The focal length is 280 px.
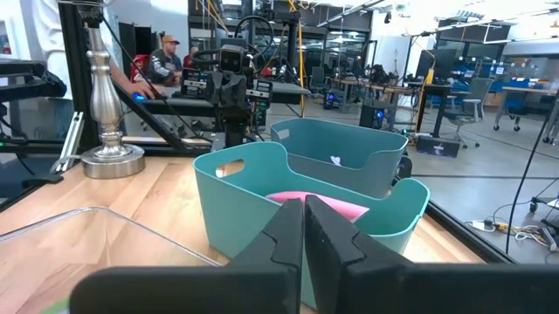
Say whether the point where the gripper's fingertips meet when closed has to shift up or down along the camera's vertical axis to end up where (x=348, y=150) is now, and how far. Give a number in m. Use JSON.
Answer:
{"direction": "up", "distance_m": 0.040}

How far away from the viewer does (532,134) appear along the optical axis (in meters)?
5.555

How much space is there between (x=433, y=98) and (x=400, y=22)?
1.856 meters

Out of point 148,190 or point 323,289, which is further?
point 148,190

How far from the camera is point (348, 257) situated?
6.1cm

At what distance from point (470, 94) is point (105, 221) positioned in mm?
5284

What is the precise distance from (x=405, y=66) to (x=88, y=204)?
19.154 ft

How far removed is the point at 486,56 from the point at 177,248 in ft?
22.251

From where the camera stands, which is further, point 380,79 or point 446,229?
point 380,79

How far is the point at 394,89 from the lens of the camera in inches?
191.08

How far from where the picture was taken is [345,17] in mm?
5616

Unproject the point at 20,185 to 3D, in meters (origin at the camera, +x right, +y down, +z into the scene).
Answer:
(-0.566, 0.058, 0.618)

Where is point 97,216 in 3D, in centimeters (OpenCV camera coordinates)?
(-28.6, 9.2, 44.7)

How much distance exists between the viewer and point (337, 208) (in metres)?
0.366

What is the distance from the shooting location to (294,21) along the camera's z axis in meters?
1.485

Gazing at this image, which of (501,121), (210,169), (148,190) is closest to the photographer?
(210,169)

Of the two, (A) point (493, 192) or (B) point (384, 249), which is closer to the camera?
(B) point (384, 249)

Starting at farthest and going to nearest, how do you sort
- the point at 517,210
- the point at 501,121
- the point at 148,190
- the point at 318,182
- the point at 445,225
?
the point at 501,121, the point at 517,210, the point at 148,190, the point at 445,225, the point at 318,182

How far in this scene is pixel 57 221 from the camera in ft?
1.393

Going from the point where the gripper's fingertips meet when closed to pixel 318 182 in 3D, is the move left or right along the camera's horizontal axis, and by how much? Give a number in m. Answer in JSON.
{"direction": "right", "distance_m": 0.056}

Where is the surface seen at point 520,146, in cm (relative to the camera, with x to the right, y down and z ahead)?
(419.7, -21.1, 482.8)

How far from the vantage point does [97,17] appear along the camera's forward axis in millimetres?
518

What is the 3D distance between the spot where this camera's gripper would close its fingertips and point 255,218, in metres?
0.200

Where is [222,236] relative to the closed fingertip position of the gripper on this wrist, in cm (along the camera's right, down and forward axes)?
(-8.0, 8.1, 25.1)

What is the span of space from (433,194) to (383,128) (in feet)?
7.942

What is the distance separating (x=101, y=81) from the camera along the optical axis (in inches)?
21.94

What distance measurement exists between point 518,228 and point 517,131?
4.870 metres
